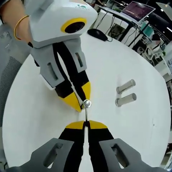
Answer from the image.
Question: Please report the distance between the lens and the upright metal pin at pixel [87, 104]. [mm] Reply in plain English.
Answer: Around 117 millimeters.

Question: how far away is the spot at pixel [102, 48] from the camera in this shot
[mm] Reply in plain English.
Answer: I'd say 296 millimeters.

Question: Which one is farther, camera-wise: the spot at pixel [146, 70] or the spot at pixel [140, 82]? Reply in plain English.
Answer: The spot at pixel [146, 70] is deeper.

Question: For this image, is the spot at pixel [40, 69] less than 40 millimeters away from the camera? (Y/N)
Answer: N

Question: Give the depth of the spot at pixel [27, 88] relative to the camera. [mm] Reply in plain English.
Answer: It's 151 millimeters away.

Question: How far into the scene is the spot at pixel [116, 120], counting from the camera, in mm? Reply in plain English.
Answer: About 186 millimeters from the camera.

